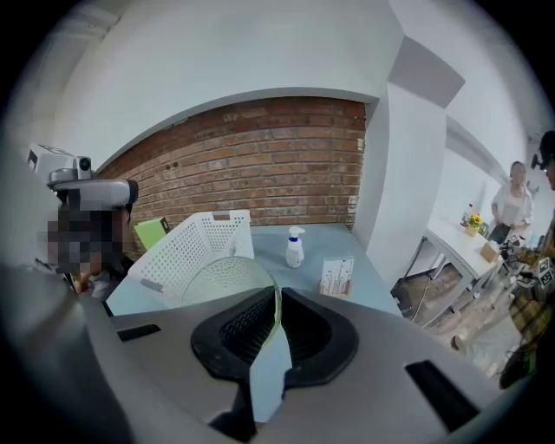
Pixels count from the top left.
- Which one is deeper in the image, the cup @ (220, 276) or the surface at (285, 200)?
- the surface at (285, 200)
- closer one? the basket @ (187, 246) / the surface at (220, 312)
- the surface at (220, 312)
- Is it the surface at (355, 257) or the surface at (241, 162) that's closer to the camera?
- the surface at (355, 257)
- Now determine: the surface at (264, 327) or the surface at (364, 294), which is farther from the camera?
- the surface at (364, 294)
